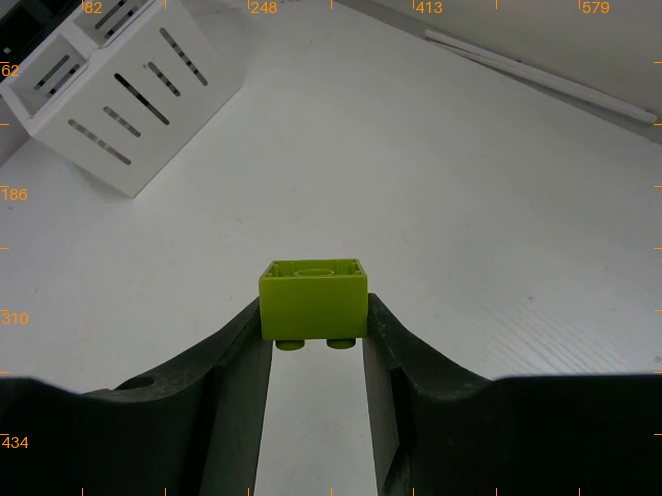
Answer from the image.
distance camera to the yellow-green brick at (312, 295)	12 cm.
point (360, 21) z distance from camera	47 cm.
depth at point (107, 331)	43 cm.
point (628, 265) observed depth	30 cm.
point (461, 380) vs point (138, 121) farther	Point (138, 121).
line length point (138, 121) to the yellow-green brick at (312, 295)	40 cm.
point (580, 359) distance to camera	29 cm.
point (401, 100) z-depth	41 cm.
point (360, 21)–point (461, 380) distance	49 cm.
